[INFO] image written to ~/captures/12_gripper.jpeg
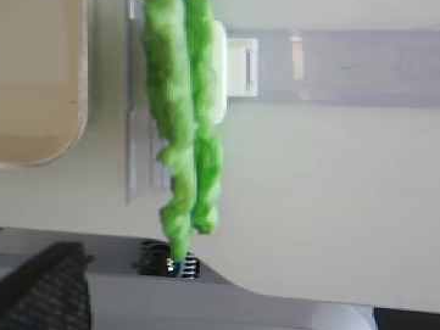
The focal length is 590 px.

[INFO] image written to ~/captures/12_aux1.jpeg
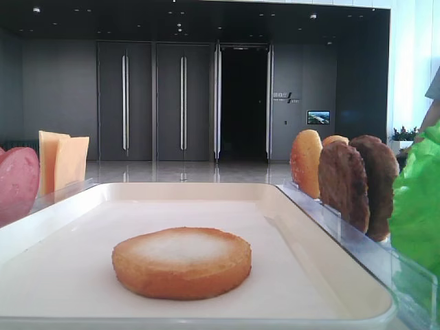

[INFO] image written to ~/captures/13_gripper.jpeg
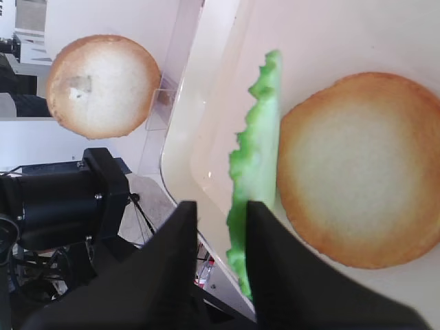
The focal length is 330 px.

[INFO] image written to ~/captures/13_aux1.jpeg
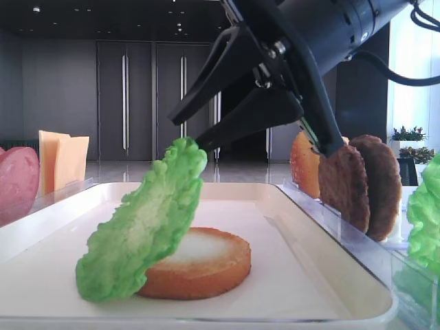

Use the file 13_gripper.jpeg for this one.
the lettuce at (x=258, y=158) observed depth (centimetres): 12.4
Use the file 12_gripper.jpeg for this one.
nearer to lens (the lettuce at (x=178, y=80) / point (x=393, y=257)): lettuce at (x=178, y=80)
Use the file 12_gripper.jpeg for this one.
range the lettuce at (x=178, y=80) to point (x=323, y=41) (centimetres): 12.9
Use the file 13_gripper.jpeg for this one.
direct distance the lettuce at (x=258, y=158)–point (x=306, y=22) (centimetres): 11.9
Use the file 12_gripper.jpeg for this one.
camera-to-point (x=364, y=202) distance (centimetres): 27.5
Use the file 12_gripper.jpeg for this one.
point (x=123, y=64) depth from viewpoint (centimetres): 29.0
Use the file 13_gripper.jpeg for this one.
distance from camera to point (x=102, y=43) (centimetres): 26.8
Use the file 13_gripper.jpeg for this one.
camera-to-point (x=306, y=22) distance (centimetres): 20.3
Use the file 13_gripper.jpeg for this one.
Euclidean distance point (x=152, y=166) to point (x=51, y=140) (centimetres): 68.5
